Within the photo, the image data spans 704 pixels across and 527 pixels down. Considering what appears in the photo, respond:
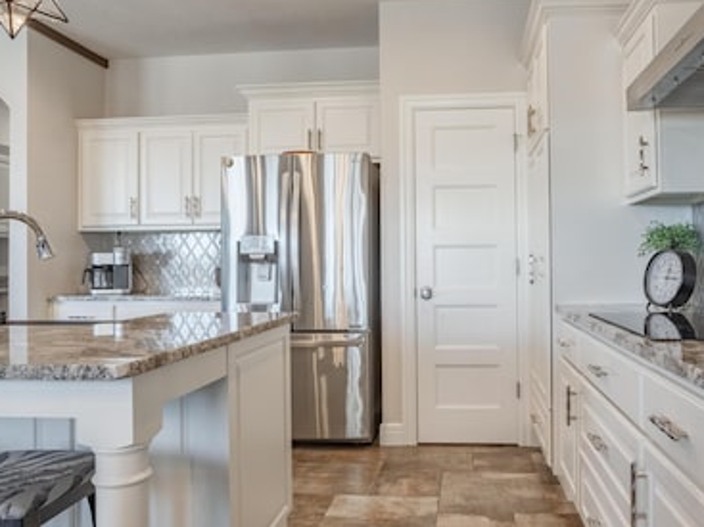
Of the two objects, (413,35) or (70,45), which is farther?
(70,45)

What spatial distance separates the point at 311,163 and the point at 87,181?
2.07 meters

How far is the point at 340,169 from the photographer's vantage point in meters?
3.76

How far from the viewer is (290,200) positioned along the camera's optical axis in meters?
3.83

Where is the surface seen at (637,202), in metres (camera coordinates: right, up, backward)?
(1.35, 0.29, -2.66)

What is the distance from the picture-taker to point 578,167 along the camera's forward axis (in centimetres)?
280

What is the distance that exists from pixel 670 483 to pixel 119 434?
118 cm

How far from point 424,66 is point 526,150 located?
2.86 feet

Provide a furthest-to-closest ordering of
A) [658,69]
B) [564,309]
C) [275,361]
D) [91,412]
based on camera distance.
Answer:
[564,309] > [275,361] > [658,69] > [91,412]

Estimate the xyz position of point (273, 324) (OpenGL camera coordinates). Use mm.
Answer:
(-275, -224, -2248)

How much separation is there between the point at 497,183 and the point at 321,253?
1.18 meters

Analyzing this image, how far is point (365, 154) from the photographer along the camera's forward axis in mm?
3813

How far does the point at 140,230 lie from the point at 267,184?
160 centimetres

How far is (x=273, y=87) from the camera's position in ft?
14.0

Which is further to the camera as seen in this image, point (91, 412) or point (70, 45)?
point (70, 45)

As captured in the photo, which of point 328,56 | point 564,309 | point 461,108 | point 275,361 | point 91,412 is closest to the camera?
point 91,412

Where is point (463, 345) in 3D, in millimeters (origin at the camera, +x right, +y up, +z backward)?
(699, -510, -3634)

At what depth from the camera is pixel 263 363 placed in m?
2.17

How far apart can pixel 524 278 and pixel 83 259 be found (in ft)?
11.3

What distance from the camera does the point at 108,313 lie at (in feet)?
14.8

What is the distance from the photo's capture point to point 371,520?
262 centimetres

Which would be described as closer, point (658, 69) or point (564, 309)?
point (658, 69)

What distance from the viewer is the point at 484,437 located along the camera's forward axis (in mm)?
3586
